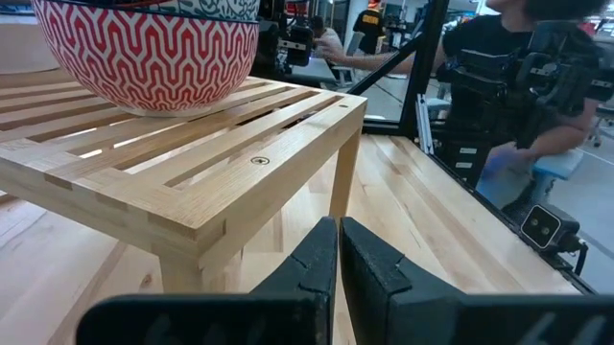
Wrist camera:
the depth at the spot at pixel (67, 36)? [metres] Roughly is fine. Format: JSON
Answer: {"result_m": 0.15}
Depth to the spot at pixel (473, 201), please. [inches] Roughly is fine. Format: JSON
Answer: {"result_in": 20}
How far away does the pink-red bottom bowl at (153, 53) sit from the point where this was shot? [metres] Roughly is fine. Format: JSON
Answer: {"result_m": 0.16}
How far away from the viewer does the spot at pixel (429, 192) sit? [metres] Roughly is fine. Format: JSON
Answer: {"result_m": 0.52}
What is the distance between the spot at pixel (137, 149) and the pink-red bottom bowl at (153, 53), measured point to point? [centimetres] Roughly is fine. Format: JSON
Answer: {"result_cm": 5}
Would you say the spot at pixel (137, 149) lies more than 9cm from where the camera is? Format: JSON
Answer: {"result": true}
